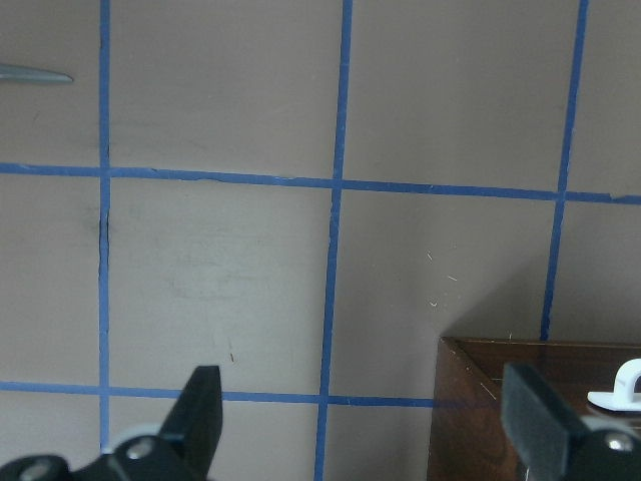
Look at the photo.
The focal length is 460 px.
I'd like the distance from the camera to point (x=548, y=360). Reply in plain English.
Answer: From the lens, point (x=548, y=360) is about 0.460 m away.
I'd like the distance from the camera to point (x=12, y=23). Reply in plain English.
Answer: From the lens, point (x=12, y=23) is about 0.475 m away.
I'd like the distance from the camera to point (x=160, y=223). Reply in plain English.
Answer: From the lens, point (x=160, y=223) is about 0.484 m away.
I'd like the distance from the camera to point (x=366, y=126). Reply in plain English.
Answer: From the lens, point (x=366, y=126) is about 0.482 m away.
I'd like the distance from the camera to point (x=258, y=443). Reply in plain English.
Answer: From the lens, point (x=258, y=443) is about 0.505 m away.
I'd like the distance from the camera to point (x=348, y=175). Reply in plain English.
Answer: From the lens, point (x=348, y=175) is about 0.485 m away.
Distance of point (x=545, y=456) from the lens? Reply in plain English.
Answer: The photo places point (x=545, y=456) at a depth of 0.107 m.
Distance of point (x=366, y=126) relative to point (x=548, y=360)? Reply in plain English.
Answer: The direct distance between point (x=548, y=360) and point (x=366, y=126) works out to 0.298 m.
